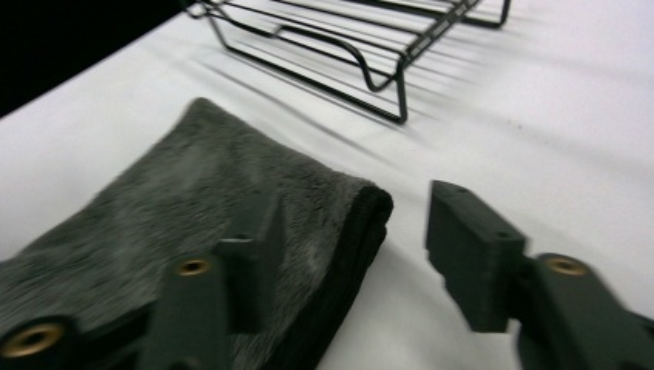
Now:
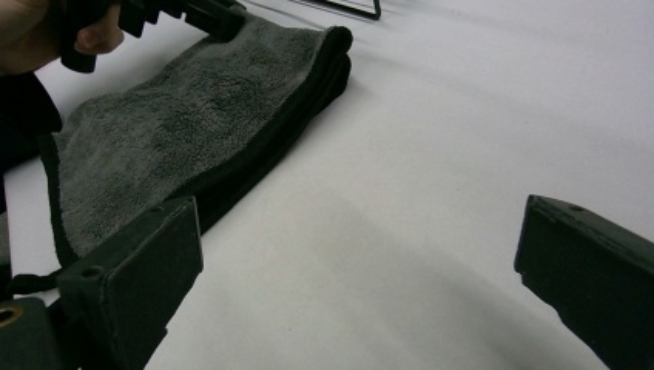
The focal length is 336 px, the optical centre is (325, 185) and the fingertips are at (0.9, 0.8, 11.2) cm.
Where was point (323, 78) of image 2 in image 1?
[353, 272]
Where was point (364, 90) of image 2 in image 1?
[405, 262]
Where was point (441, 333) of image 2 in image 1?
out of view
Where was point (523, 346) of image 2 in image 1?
out of view
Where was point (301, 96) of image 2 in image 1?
[324, 305]
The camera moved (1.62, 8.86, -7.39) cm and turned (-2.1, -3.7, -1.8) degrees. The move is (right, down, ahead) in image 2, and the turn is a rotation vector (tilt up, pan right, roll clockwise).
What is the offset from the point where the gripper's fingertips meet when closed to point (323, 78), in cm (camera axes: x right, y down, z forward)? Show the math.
Same point in image 1: (353, 272)
Lens distortion: small
Corrected for the turn = (353, 272) rotated by (2.1, 3.7, 1.8) degrees = (372, 261)
Parallax in y = 261 - 78 = 183 px
Pixels from centre = 261 - 185 = 76 px
Depth = (focal length * move down - pixels from centre * move ahead) / parallax = (336 * 8.86 - 76 * (-7.39)) / 183 = (2976.96 - (-561.64)) / 183 = 3538.6 / 183 = 19.3 cm
Right of the camera = (x - centre x) * depth / focal length = (323 - 325) * 19.3 / 336 = -0.1 cm
Down from the camera = (y - centre y) * depth / focal length = (78 - 185) * 19.3 / 336 = -6.1 cm
Offset = (right, down, depth) - fingertips = (-0.1, -6.1, 19.3) - (0.9, 0.8, 11.2) = (-1.0, -6.9, 8.1) cm
Would closing now pinch that exact spot? no
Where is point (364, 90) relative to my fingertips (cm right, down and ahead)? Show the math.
Same point in image 1: (405, 262)
Lens distortion: small
Corrected for the turn = (405, 262) rotated by (2.1, 3.7, 1.8) degrees = (425, 253)
Parallax in y = 253 - 90 = 163 px
Pixels from centre = 253 - 185 = 68 px
Depth = (focal length * move down - pixels from centre * move ahead) / parallax = (336 * 8.86 - 68 * (-7.39)) / 163 = (2976.96 - (-502.52)) / 163 = 3479.48 / 163 = 21.3 cm
Right of the camera = (x - centre x) * depth / focal length = (364 - 325) * 21.3 / 336 = 2.5 cm
Down from the camera = (y - centre y) * depth / focal length = (90 - 185) * 21.3 / 336 = -6.0 cm
Offset = (right, down, depth) - fingertips = (2.5, -6.0, 21.3) - (0.9, 0.8, 11.2) = (1.6, -6.8, 10.1) cm
Would closing now pinch that exact spot? no
